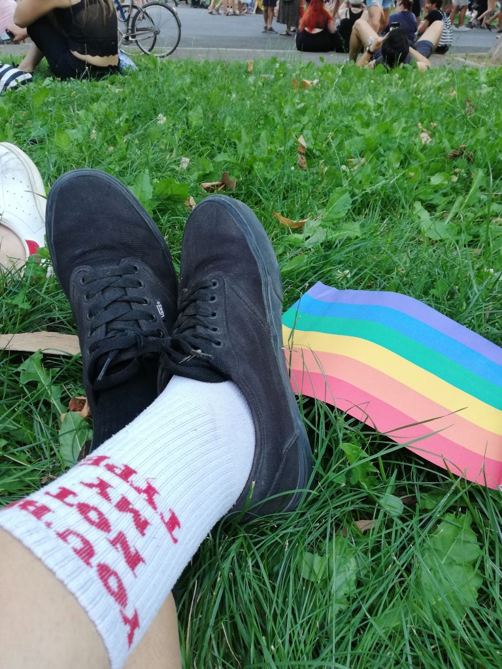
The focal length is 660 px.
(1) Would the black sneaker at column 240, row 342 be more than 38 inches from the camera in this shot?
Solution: No.
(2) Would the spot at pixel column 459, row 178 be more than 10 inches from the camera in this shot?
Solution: Yes.
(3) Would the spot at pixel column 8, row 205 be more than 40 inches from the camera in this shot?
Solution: No.
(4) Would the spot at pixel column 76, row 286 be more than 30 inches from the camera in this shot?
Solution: No.
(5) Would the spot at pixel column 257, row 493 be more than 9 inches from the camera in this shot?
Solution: Yes.
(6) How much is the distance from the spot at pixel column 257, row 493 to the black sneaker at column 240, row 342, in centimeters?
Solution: 11.5 centimeters or so.
